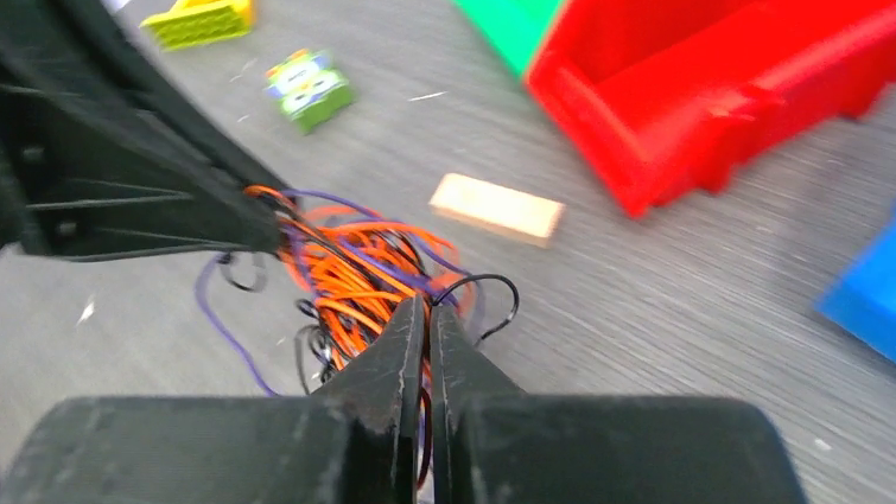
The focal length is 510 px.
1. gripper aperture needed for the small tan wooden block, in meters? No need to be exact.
roughly 0.03 m
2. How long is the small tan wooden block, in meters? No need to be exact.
It's about 0.08 m long.
